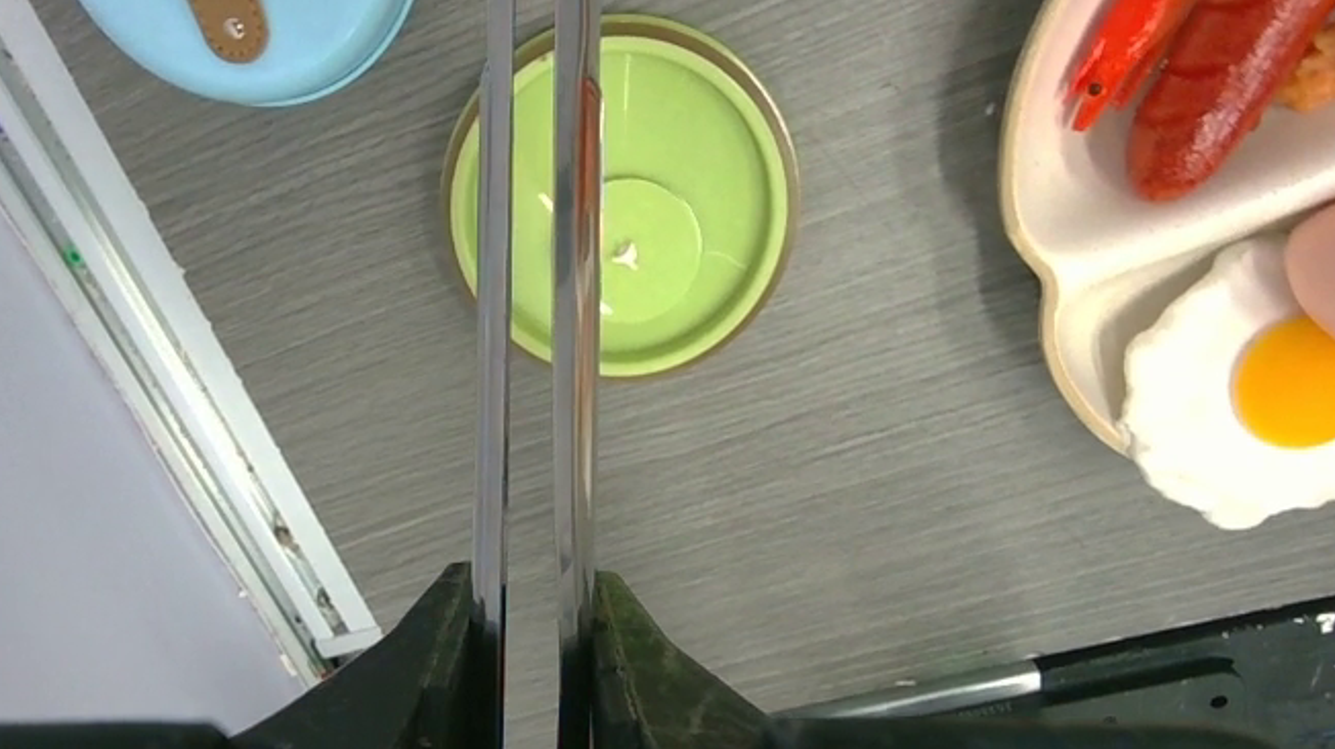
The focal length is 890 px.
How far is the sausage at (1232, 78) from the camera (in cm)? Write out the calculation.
Real size ≈ 2.8 cm
Opposite edges: (1176, 40), (1269, 103)
Size in pixels = sqrt((1269 - 1176)^2 + (103 - 40)^2) = 112 px
Depth = focal length * real size / size in pixels = 890 * 2.8 / 112 = 22.2 cm
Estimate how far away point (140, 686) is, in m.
0.361
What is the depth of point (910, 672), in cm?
36.8
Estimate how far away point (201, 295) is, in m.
0.317
